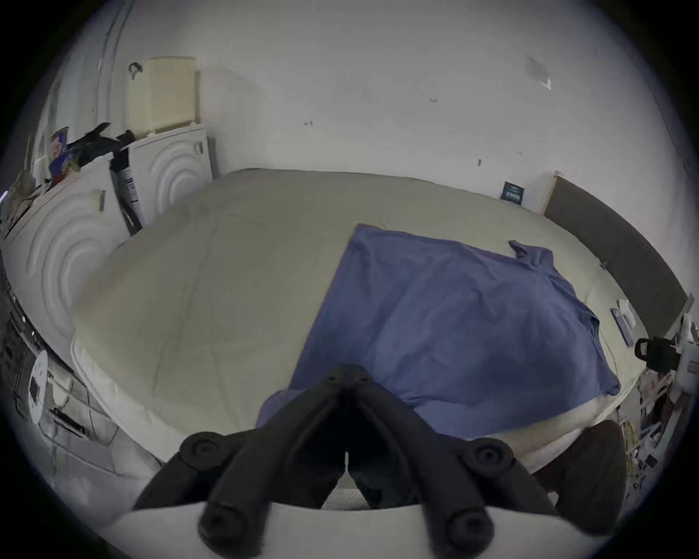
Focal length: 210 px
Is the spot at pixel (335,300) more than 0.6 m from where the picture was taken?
no
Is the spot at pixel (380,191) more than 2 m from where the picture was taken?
no
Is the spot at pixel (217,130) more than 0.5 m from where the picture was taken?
yes
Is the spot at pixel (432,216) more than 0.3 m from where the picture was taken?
yes
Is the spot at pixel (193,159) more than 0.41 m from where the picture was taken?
yes
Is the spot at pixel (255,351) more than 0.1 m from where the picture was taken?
yes
